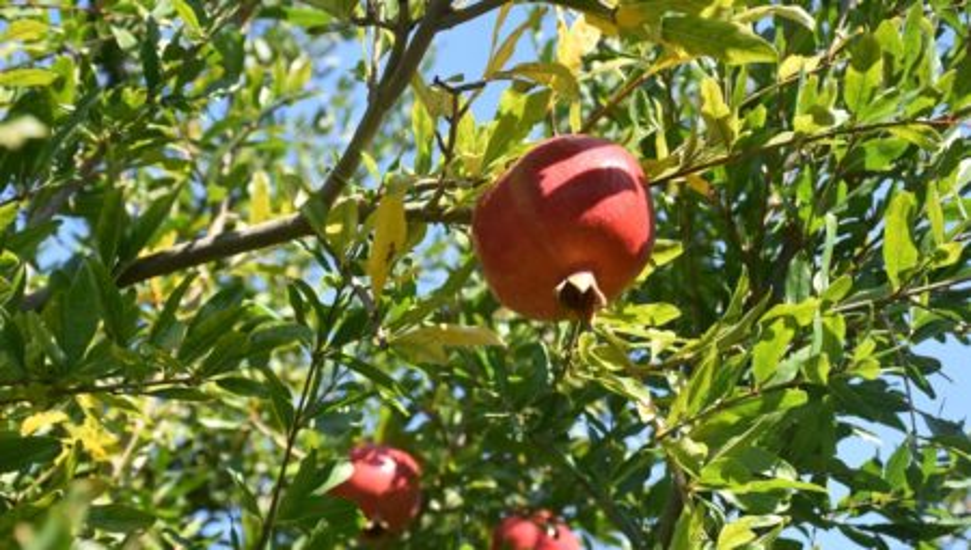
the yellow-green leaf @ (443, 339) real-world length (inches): 2.0
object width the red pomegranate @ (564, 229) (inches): 3.5
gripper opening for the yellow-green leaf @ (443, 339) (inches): 0.8
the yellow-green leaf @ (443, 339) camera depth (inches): 38.8
